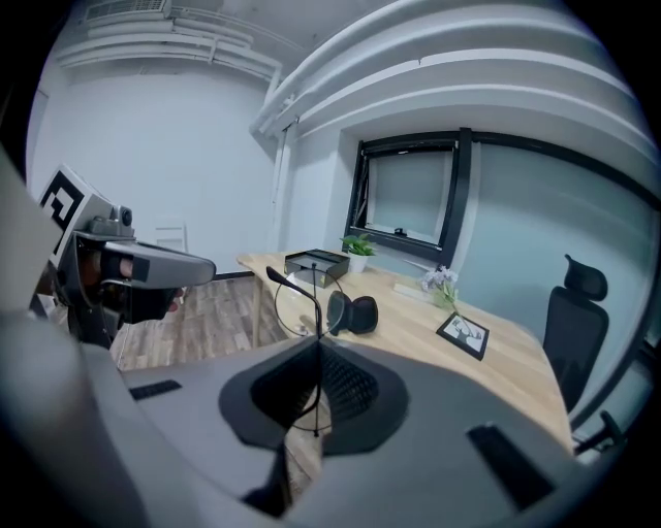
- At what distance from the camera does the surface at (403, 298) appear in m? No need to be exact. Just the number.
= 0.6
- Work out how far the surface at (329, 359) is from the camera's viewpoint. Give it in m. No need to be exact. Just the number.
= 0.1
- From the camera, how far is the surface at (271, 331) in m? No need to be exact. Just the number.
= 1.3
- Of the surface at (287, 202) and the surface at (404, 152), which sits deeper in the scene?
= surface at (287, 202)
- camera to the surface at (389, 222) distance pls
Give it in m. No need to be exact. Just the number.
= 1.4
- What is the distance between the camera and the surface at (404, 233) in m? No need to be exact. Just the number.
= 1.3
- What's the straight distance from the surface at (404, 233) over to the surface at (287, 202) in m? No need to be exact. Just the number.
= 1.4
